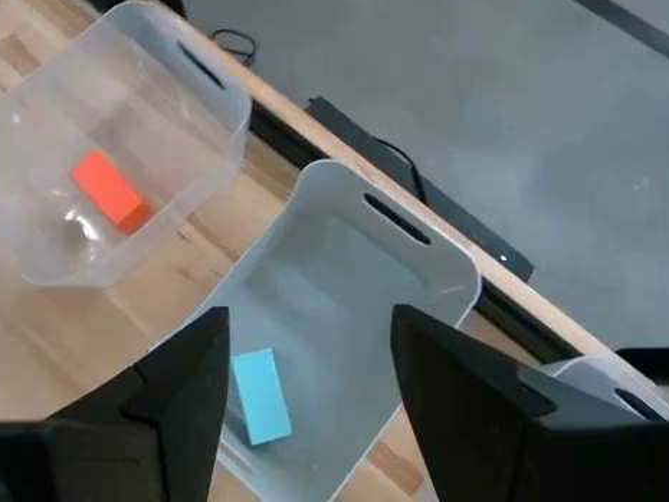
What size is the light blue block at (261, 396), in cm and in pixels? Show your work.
Physical size ≈ 6.2 cm
Edges: (251, 351), (271, 440)
Size in the image = √((271 − 251)² + (440 − 351)²) = 91 px
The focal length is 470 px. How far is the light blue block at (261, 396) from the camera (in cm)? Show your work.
Distance = focal length × physical size ÷ size in the image = 470 × 6.2 ÷ 91 = 32.0 cm
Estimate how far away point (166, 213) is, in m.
0.369
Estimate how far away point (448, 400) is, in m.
0.078
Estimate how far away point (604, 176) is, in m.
1.321
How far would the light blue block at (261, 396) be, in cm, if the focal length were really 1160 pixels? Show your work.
Distance = focal length × physical size ÷ size in the image = 1160 × 6.2 ÷ 91 = 79.0 cm
